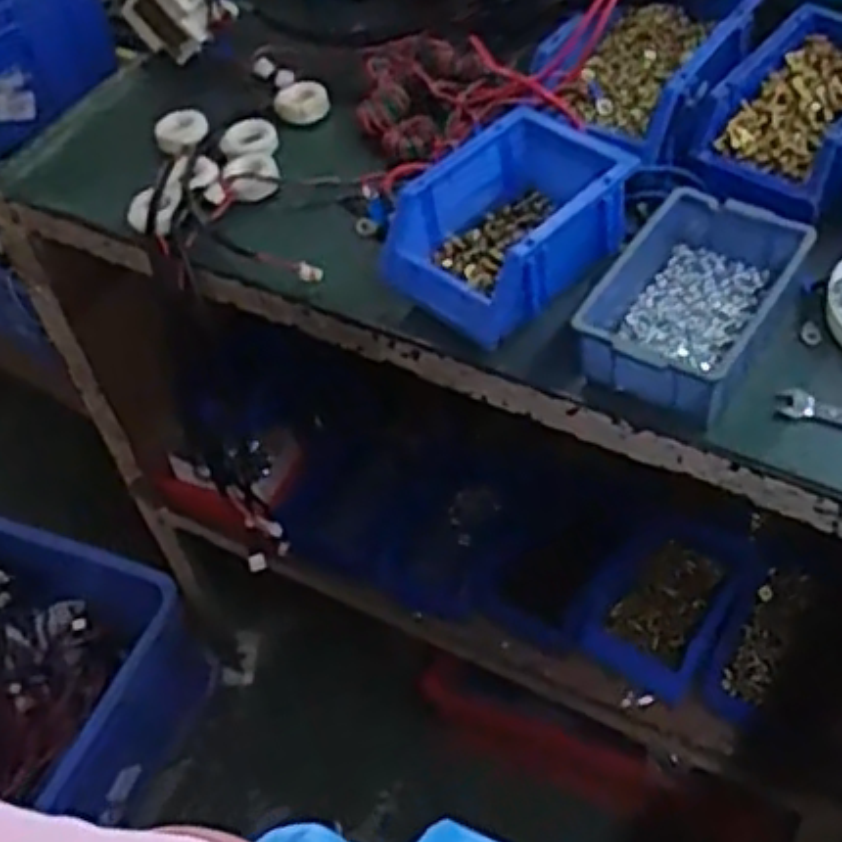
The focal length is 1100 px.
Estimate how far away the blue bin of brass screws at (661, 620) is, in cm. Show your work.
Opposite edges: (714, 528), (641, 692)
True span ≈ 16.6 cm
Span in pixels = √((714 - 641)² + (692 - 528)²) = 180 px
Depth = focal length × true span / span in pixels = 1100 × 16.6 / 180 = 101.4 cm
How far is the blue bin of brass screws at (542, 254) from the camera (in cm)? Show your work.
Opposite edges: (411, 301), (608, 142)
True span ≈ 17.1 cm
Span in pixels = √((608 - 411)² + (301 - 142)²) = 253 px
Depth = focal length × true span / span in pixels = 1100 × 17.1 / 253 = 74.3 cm
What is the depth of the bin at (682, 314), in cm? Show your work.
Opposite edges: (739, 202), (626, 396)
True span ≈ 14.3 cm
Span in pixels = √((739 - 626)² + (396 - 202)²) = 225 px
Depth = focal length × true span / span in pixels = 1100 × 14.3 / 225 = 69.9 cm
